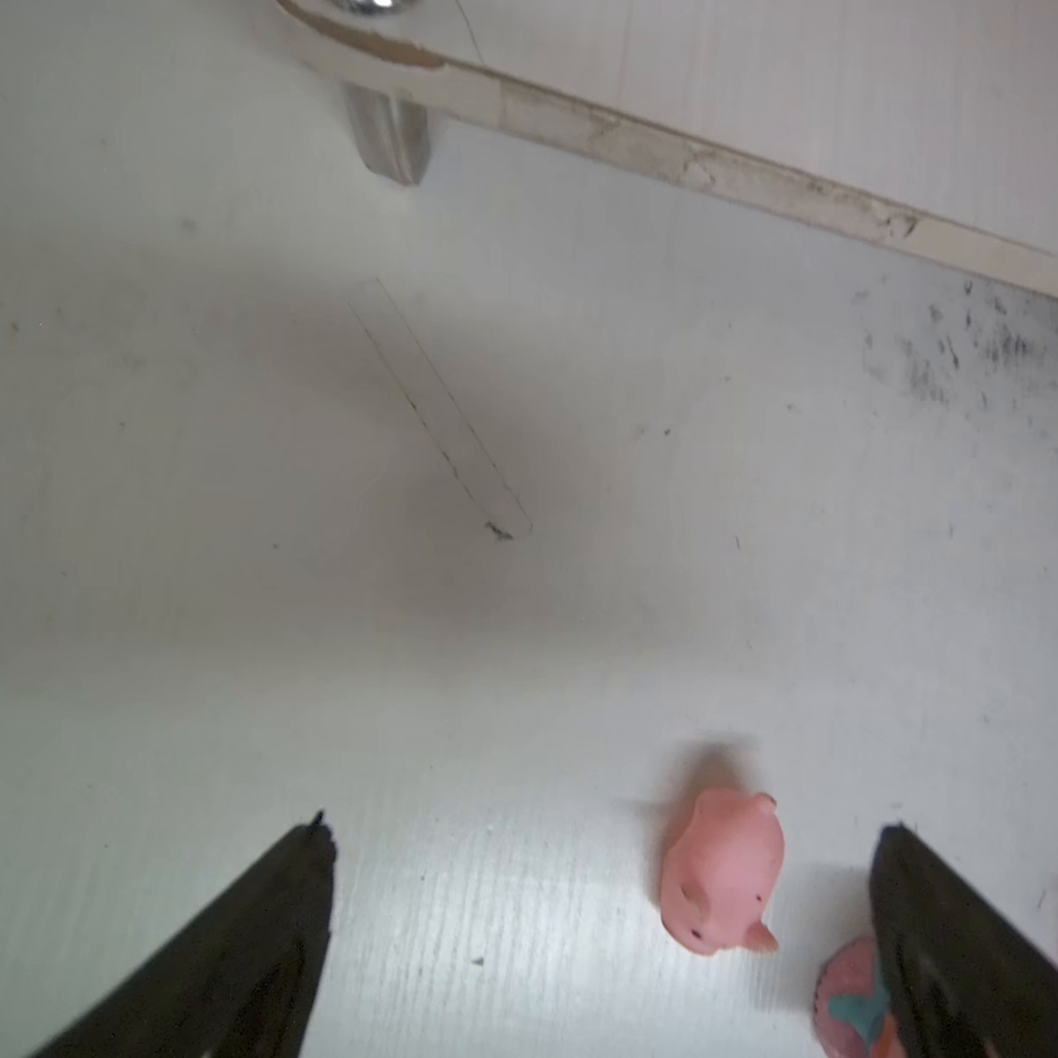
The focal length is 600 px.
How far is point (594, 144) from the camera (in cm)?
15.3
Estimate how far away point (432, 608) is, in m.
0.185
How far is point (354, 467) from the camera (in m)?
0.183
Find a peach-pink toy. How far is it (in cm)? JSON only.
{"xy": [726, 851], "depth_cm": 17.5}
